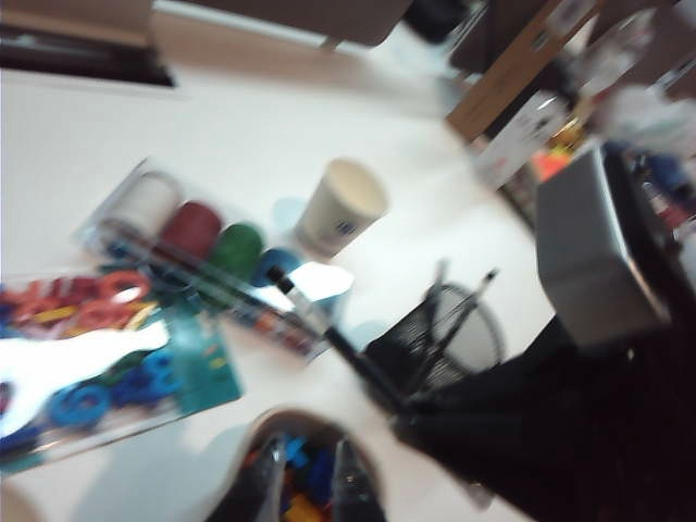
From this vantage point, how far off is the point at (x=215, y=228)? 40.9 cm.
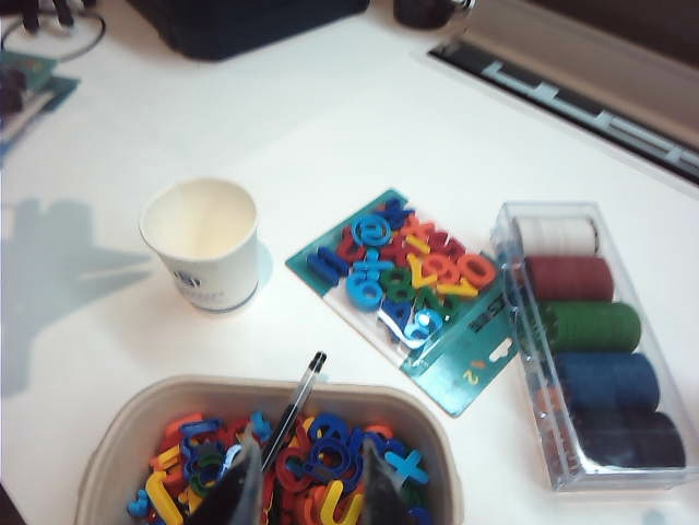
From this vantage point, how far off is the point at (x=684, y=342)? 37.0 cm.
